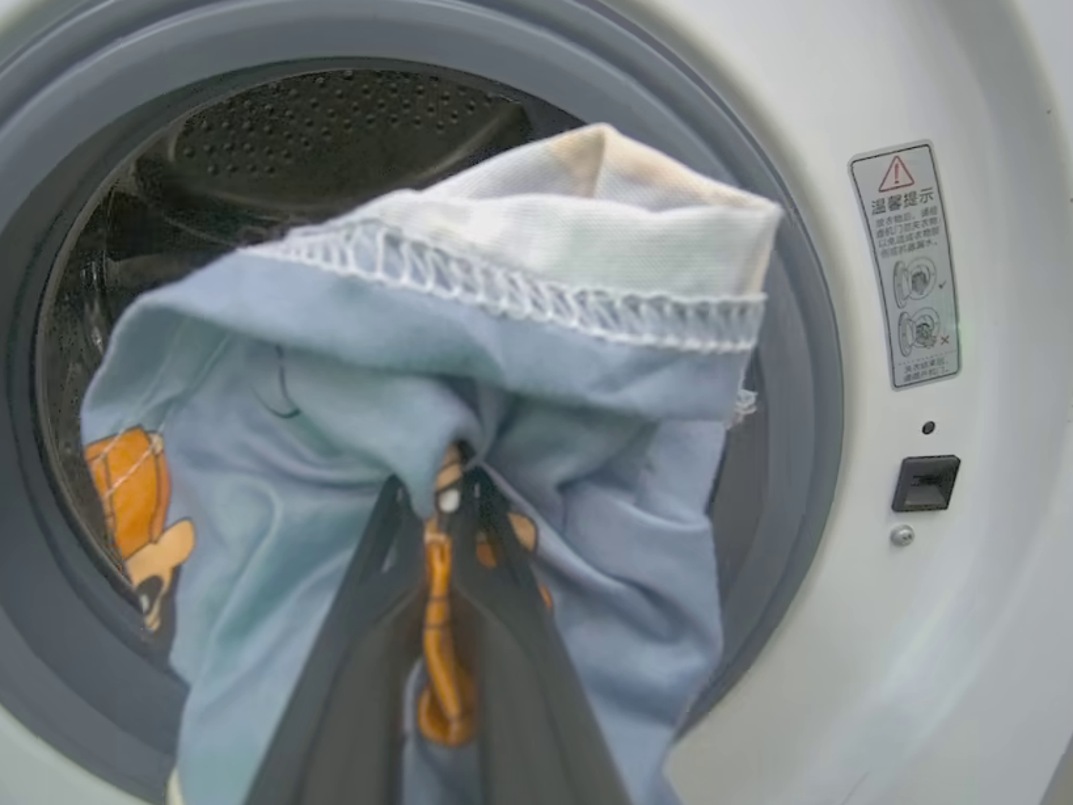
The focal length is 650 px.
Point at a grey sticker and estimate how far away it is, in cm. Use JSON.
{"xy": [896, 181], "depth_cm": 19.4}
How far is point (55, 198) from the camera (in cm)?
19.6
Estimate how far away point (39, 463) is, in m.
0.27
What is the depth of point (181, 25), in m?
0.16
